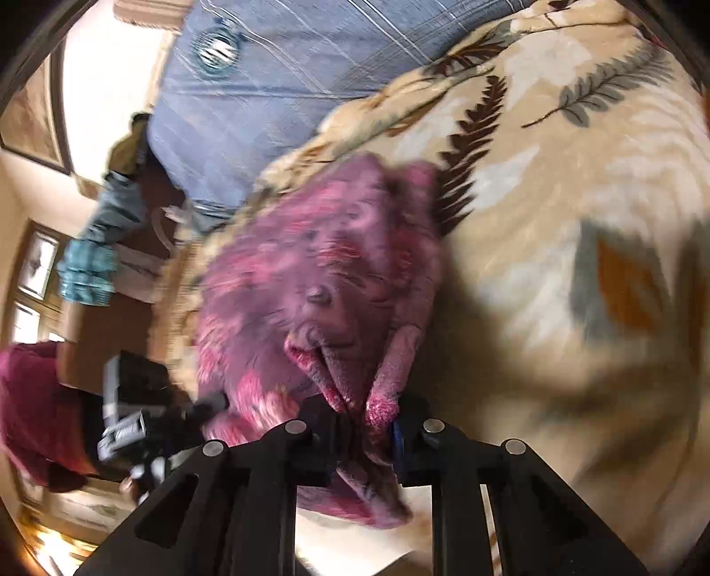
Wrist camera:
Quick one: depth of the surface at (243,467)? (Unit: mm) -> It's about 61 millimeters away.
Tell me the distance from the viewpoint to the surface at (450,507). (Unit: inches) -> It's 1.9 inches away.
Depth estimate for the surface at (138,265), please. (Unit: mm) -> Estimated at 662 millimeters.
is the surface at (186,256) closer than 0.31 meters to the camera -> nope
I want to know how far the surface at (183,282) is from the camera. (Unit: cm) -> I'd estimate 59.5 centimeters.
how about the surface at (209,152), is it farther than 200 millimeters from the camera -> yep
